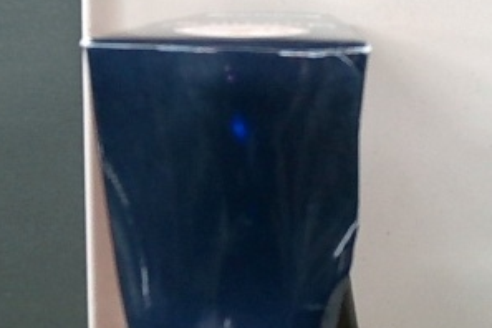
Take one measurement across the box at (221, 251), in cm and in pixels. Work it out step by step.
True size ≈ 3.6 cm
Edges: (115, 250), (352, 254)
Size in the image = √((352 - 115)² + (254 - 250)²) = 237 px
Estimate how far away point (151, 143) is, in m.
0.086
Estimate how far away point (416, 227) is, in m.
0.223
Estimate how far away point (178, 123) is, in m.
0.085
